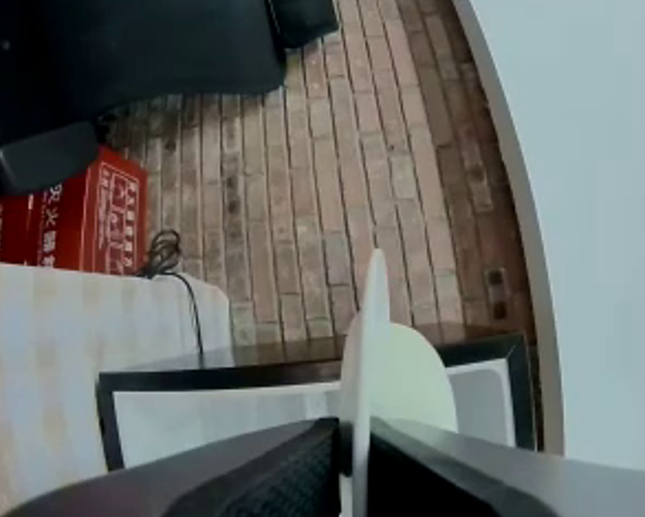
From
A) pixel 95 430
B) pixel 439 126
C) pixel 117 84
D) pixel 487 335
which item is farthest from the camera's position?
pixel 439 126

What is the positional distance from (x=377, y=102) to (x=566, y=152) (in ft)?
1.462

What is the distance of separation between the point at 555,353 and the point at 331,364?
18.67 inches

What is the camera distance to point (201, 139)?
82.5cm

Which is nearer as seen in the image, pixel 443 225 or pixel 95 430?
pixel 95 430

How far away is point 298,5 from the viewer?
0.645 meters

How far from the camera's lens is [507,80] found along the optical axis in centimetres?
58.1

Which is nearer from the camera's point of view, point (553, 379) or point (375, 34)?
point (553, 379)

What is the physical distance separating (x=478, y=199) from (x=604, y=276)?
1.018 ft

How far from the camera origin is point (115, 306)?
1.359ft

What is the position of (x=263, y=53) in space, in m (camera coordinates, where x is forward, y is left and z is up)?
(0.677, 0.139, 0.459)

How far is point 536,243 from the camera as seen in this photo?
558 mm

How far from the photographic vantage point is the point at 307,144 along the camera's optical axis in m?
0.775

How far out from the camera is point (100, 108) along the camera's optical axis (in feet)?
2.008

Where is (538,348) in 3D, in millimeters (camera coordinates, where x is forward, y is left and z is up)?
(585, -439, -186)

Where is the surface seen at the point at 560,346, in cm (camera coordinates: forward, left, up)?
(50.5, -42.9, -16.1)

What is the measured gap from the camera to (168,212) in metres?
0.815

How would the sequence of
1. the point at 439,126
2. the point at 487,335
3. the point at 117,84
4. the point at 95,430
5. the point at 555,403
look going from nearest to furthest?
the point at 487,335 < the point at 95,430 < the point at 555,403 < the point at 117,84 < the point at 439,126

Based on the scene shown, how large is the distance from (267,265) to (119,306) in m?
0.369

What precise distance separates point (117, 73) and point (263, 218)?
450mm

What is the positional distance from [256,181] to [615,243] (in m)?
0.790

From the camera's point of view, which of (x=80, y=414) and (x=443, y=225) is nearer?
(x=80, y=414)

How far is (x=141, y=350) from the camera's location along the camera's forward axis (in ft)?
1.478
